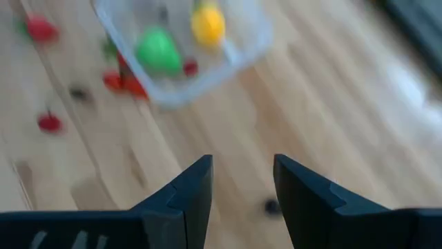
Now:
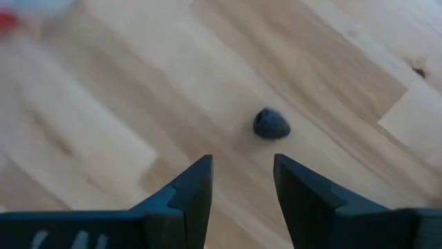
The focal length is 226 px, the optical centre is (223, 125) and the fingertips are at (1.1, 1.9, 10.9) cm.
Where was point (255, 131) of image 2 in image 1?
[266, 209]
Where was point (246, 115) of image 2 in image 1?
[262, 198]
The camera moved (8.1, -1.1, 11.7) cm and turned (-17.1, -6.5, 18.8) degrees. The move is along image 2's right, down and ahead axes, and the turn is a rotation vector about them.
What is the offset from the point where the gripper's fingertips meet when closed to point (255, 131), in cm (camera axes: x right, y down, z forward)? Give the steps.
Match in image 1: (266, 209)
Lens distortion: small
Corrected for the turn = (266, 209) rotated by (17.1, 6.5, -18.8) degrees = (304, 119)
Shift in x = 304 - 255 = 49 px
Pixels from centre = 304 - 223 = 81 px
Depth = (focal length * move right - pixels from centre * move ahead) / shift = (226 * 8.1 - 81 * 11.7) / 49 = (1830.6 - 947.7) / 49 = 882.9 / 49 = 18.0 cm
Right of the camera = (x - centre x) * depth / focal length = (255 - 223) * 18.0 / 226 = 2.5 cm
Down from the camera = (y - centre y) * depth / focal length = (131 - 125) * 18.0 / 226 = 0.5 cm
Offset = (right, down, depth) - fingertips = (2.5, 0.5, 18.0) - (1.1, 1.9, 10.9) = (1.4, -1.4, 7.1) cm
Would the fingertips close on that exact spot? no
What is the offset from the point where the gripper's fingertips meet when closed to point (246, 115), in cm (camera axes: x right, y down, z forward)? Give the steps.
Match in image 1: (262, 198)
Lens distortion: small
Corrected for the turn = (262, 198) rotated by (17.1, 6.5, -18.8) degrees = (297, 110)
Shift in x = 297 - 246 = 51 px
Pixels from centre = 297 - 223 = 74 px
Depth = (focal length * move right - pixels from centre * move ahead) / shift = (226 * 8.1 - 74 * 11.7) / 51 = (1830.6 - 865.8) / 51 = 964.8 / 51 = 18.9 cm
Right of the camera = (x - centre x) * depth / focal length = (246 - 223) * 18.9 / 226 = 1.9 cm
Down from the camera = (y - centre y) * depth / focal length = (115 - 125) * 18.9 / 226 = -0.8 cm
Offset = (right, down, depth) - fingertips = (1.9, -0.8, 18.9) - (1.1, 1.9, 10.9) = (0.8, -2.7, 8.0) cm
Would the fingertips close on that exact spot? no
